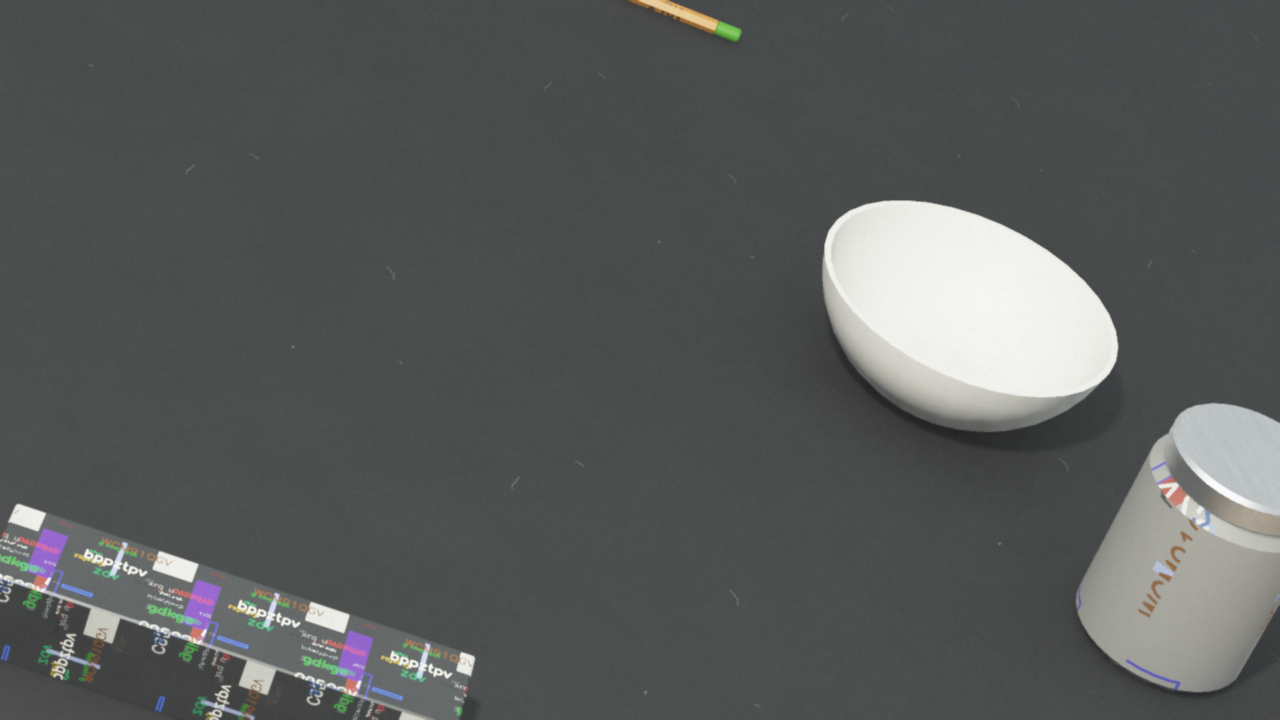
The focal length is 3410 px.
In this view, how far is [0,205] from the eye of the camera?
1546 millimetres

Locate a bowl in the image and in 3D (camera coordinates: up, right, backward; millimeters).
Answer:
(962, 317), at (21, 162, -1715)

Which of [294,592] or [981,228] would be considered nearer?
[294,592]

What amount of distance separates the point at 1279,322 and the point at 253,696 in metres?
0.739

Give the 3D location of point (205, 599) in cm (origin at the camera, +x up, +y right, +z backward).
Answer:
(-9.3, -16.8, -131.8)

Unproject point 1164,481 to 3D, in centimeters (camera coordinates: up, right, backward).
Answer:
(-5.4, 23.1, -150.3)

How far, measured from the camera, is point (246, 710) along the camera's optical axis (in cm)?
131.3

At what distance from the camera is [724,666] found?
4.768 ft

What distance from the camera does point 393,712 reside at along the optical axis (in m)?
1.305

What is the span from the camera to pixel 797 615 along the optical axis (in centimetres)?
149.8

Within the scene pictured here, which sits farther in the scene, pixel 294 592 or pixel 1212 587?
pixel 1212 587

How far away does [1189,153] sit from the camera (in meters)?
1.958

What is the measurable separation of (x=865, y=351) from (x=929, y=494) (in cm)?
7.4

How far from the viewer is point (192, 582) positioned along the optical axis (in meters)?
1.323

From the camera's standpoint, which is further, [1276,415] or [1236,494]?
[1276,415]

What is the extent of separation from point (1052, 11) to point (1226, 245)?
229 mm

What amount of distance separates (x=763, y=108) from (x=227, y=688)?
63.5 cm

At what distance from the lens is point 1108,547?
1.539m
